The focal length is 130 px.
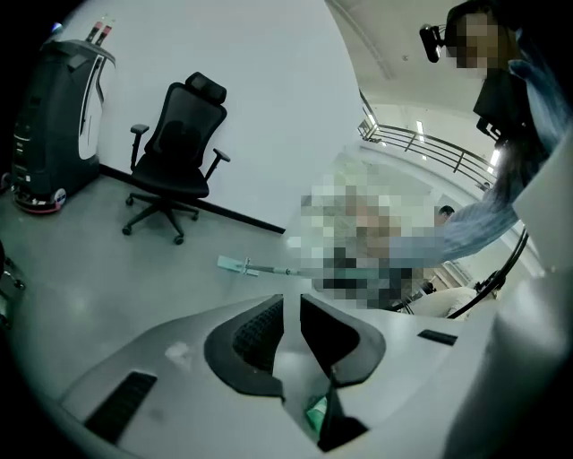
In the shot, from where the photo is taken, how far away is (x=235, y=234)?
1399 millimetres

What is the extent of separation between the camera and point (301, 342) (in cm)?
81.7

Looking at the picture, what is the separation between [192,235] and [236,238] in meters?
0.45

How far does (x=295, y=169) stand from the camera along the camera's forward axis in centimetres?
151.5

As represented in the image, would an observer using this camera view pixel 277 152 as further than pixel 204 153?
Yes

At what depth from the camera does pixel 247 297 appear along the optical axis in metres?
0.90

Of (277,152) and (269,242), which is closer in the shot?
(277,152)

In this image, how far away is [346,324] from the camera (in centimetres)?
6.3

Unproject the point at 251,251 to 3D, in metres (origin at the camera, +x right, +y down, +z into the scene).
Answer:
(-0.377, 0.220, 1.338)

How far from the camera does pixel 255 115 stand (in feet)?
3.32

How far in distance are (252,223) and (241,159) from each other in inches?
31.97

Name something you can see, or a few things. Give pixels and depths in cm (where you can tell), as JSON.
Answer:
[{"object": "black office chair", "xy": [175, 153], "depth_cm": 81.8}, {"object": "dark machine", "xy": [58, 108]}]

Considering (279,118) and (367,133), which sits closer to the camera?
(279,118)

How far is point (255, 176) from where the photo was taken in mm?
1391

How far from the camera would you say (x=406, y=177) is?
2.23 m

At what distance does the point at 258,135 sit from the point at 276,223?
44.71 inches

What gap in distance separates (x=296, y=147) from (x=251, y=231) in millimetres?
1111

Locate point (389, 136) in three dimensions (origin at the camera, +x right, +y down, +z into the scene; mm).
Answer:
(2628, -2433, 2630)
